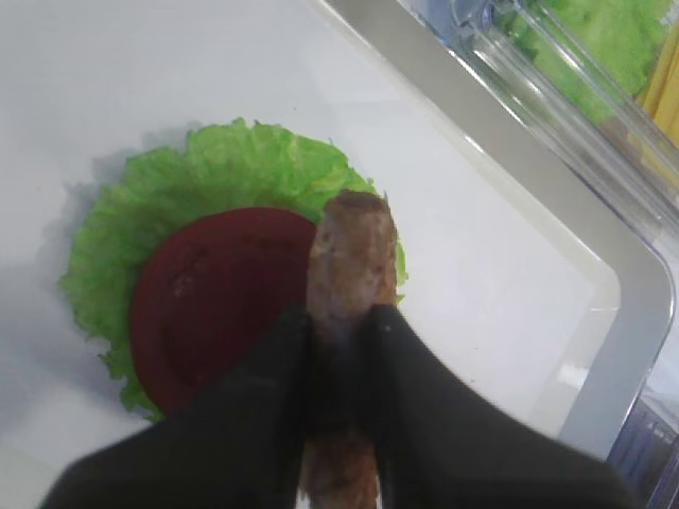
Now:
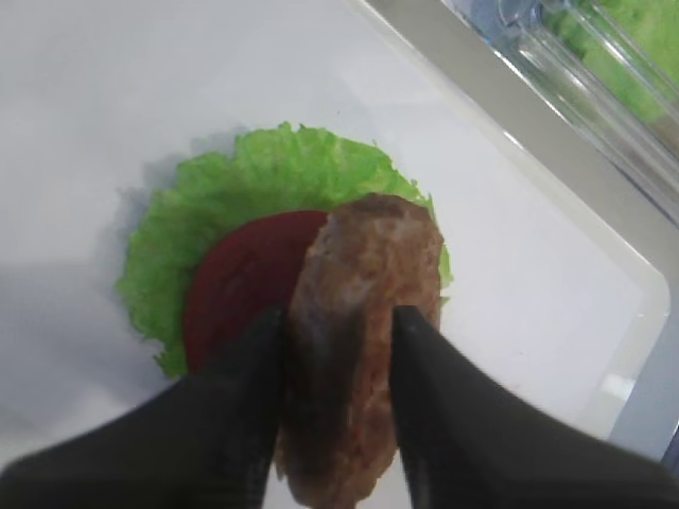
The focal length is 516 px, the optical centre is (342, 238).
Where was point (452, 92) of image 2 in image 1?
[410, 91]
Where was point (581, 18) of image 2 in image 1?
[531, 20]
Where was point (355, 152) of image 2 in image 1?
[311, 149]
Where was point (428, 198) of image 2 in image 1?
[383, 197]
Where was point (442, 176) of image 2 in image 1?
[400, 174]
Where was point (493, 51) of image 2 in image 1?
[448, 51]
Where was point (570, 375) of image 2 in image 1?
[524, 370]
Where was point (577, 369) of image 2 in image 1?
[531, 364]
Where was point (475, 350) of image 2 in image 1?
[432, 346]
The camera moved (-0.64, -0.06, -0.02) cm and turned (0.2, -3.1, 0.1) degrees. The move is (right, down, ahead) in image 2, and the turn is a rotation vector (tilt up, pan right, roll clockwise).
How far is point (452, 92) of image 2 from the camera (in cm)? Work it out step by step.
Match in image 1: (410, 91)
Lens distortion: small
With the camera's turn undone = (410, 91) rotated by (-0.2, 3.1, -0.1) degrees = (438, 92)
Shift in x = 438 - 452 = -14 px
Pixels from centre = 438 - 342 = 96 px
Depth = (focal length * move right - pixels from centre * move ahead) / shift = (516 * (-0.64) - 96 * (-0.02)) / (-14) = (-330.24 - (-1.92)) / (-14) = -328.32 / (-14) = 23.5 cm
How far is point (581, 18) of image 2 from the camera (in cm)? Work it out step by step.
Match in image 1: (531, 20)
Lens distortion: small
With the camera's turn undone = (531, 20) rotated by (-0.2, 3.1, -0.1) degrees = (563, 17)
Shift in x = 563 - 581 = -18 px
Pixels from centre = 563 - 342 = 221 px
Depth = (focal length * move right - pixels from centre * move ahead) / shift = (516 * (-0.64) - 221 * (-0.02)) / (-18) = (-330.24 - (-4.42)) / (-18) = -325.82 / (-18) = 18.1 cm
